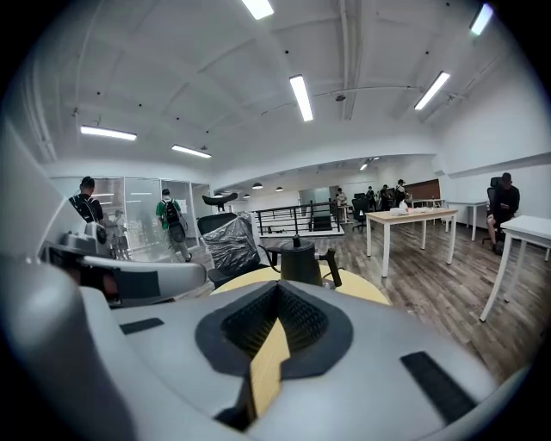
(1) Distance from camera to the spot at [230, 265]: does it exceed 0.53 m? Return a boolean.
Solution: true
(2) The spot at [256, 120]: more than 5 m from the lens or not? Return a boolean.
Solution: false
(3) Would you say the spot at [188, 167] or the spot at [386, 274] is farther from the camera?
Solution: the spot at [188, 167]
(4) From the camera, how far is the spot at [385, 144]?
Solution: approx. 2.92 m
(5) Of the spot at [246, 153] and the spot at [212, 117], which sits deeper in the scene?
Solution: the spot at [246, 153]
(6) What's the distance between the spot at [246, 153] and the spot at [256, 120]?
Solution: approx. 1.50 m
(7) Not the pixel distance, the real one: how far is the spot at [230, 265] from the spot at [386, 274]?
Solution: approx. 1.96 m
